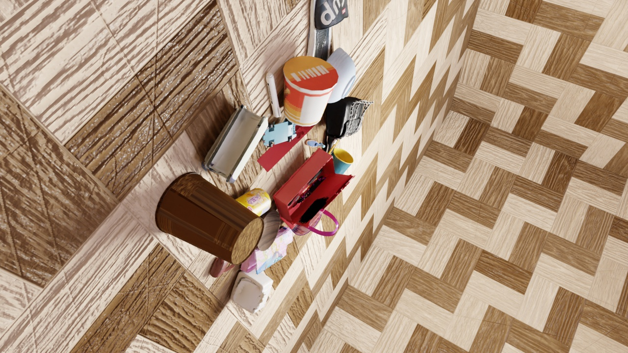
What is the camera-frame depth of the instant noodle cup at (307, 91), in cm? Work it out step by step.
Edge pixels: (310, 56), (310, 126)
True size across the line of sight ≈ 16.5 cm
Size in the image = 126 − 56 = 70 px
Focal length ≈ 450 px
Distance = focal length × true size ÷ size in the image = 450 × 16.5 ÷ 70 = 106.1 cm
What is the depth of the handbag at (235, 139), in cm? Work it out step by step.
Edge pixels: (254, 113), (217, 173)
True size across the line of sight ≈ 14.8 cm
Size in the image = √((254 − 217)² + (173 − 113)²) = 70 px
Distance = focal length × true size ÷ size in the image = 450 × 14.8 ÷ 70 = 95.1 cm
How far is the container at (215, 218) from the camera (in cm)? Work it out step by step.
Edge pixels: (162, 194), (259, 239)
True size across the line of sight ≈ 20.5 cm
Size in the image = √((259 − 162)² + (239 − 194)²) = 107 px
Distance = focal length × true size ÷ size in the image = 450 × 20.5 ÷ 107 = 86.2 cm
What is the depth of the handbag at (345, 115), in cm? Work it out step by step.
Edge pixels: (327, 104), (372, 104)
True size across the line of sight ≈ 13.6 cm
Size in the image = 372 − 327 = 45 px
Distance = focal length × true size ÷ size in the image = 450 × 13.6 ÷ 45 = 136.0 cm
